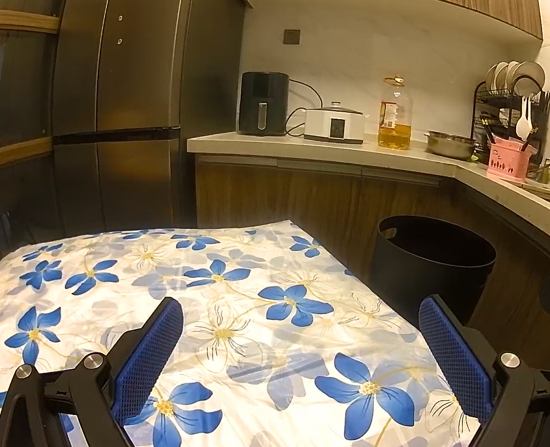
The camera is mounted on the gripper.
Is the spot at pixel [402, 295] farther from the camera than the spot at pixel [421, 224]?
no
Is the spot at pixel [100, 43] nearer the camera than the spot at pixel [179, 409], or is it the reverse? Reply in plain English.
Weighing the spot at pixel [100, 43] against the spot at pixel [179, 409] for camera distance, the nearer is the spot at pixel [179, 409].
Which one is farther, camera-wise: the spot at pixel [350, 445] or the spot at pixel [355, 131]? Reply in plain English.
Out of the spot at pixel [350, 445] and the spot at pixel [355, 131], the one further from the camera is the spot at pixel [355, 131].
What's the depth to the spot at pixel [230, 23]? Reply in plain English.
The z-distance from the camera to the spot at pixel [230, 23] is 113.3 centimetres.
